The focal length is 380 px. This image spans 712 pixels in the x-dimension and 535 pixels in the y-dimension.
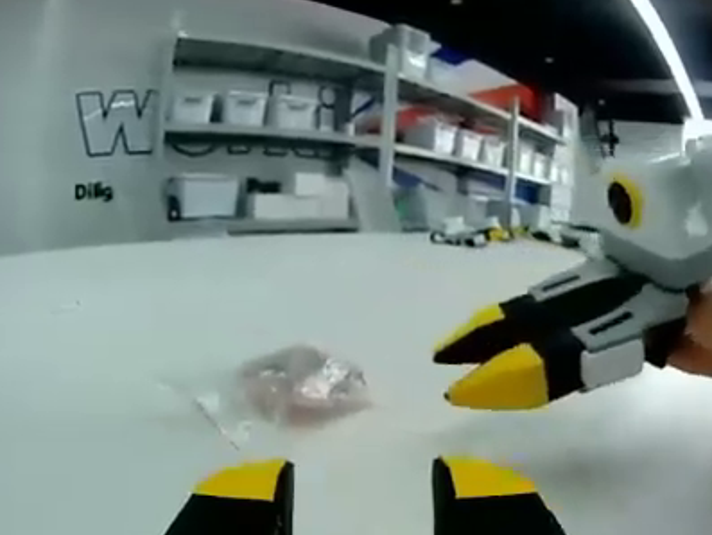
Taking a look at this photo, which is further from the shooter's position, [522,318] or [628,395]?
[628,395]

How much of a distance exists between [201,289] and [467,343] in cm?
41.5

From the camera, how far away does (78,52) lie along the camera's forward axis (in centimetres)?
197.0

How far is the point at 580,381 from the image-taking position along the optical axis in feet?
0.517

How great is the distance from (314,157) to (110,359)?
3.189 meters

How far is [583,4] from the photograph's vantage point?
2585 millimetres

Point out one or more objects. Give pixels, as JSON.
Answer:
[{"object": "small clear resealable bag", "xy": [293, 386]}, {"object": "white table", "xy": [13, 385]}]

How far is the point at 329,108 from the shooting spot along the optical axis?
10.855ft

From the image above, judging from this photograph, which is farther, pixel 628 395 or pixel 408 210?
pixel 408 210

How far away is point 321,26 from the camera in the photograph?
3.022 m

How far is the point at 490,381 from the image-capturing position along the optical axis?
0.571 ft

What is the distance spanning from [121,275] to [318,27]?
3.298 meters

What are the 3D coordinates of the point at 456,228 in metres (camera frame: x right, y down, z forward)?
(0.337, -0.132, 1.249)

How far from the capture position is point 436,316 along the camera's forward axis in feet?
1.498

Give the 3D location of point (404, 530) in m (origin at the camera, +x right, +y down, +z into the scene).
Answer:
(0.021, 0.116, 0.139)

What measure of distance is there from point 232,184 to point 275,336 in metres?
2.395

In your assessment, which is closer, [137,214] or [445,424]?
[445,424]

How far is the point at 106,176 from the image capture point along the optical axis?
2350mm
